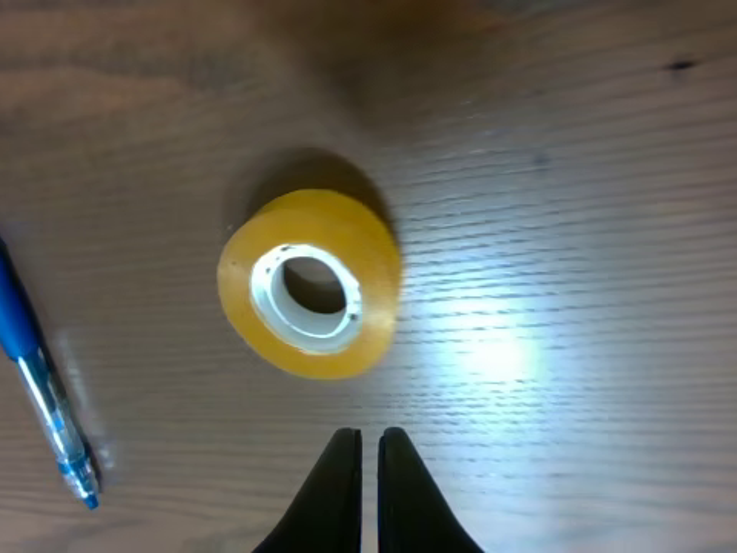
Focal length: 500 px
(1) Is the camera more than 0.4 meters away from pixel 209,427?
Solution: no
(2) How far does the camera sit from pixel 165,112? No need to be exact.
Solution: 0.14 meters
(3) What's the depth to pixel 340,62? No need to be exact.
Solution: 0.13 meters
(4) Guess how far pixel 441,132 is from the lens. No need to be exact.
Solution: 0.14 meters
(5) In this picture, how far from the camera is pixel 496,532? No need to be exact.
Solution: 0.20 meters
(6) How far is pixel 496,532 from pixel 165,112? No need to be exact.
Solution: 0.20 meters
